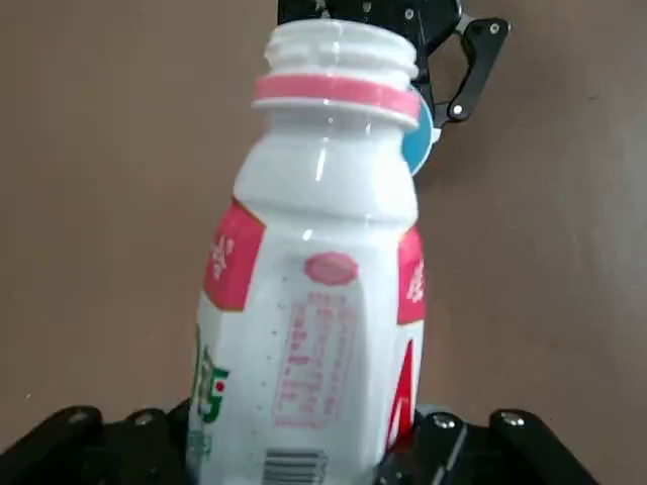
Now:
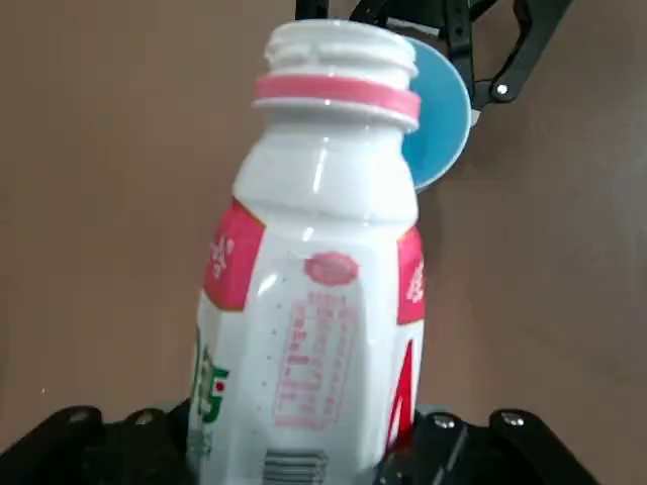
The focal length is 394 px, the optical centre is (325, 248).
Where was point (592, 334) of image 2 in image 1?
[556, 324]
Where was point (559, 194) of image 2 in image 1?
[514, 200]
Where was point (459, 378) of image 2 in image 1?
[436, 372]
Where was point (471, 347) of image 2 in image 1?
[446, 341]
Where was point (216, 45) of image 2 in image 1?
[200, 80]
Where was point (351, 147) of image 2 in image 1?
moved
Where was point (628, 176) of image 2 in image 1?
[572, 182]
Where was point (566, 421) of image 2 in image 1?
[539, 407]
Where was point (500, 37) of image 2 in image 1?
[452, 68]
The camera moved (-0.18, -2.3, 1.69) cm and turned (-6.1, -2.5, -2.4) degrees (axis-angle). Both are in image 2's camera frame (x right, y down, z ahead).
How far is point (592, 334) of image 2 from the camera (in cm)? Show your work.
Match in image 1: (556, 324)
Lens distortion: small
Without the rotation = (556, 324) rotated by (6.1, 2.5, 2.4) degrees = (573, 293)
Shift in y = 293 - 334 = -41 px
Pixels from centre = 293 - 248 = 45 px
Depth = (focal length × move down - pixels from centre × move ahead) / shift = (394 × (-2.3) - 45 × 1.69) / (-41) = (-906.2 - 76.05) / (-41) = -982.25 / (-41) = 24.0 cm
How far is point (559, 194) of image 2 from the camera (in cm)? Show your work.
Match in image 1: (514, 200)
Lens distortion: small
Without the rotation = (514, 200) rotated by (6.1, 2.5, 2.4) degrees = (542, 164)
Shift in y = 164 - 194 = -30 px
Pixels from centre = 164 - 248 = -84 px
Depth = (focal length × move down - pixels from centre × move ahead) / shift = (394 × (-2.3) - (-84) × 1.69) / (-30) = (-906.2 - (-141.96)) / (-30) = -764.24 / (-30) = 25.5 cm
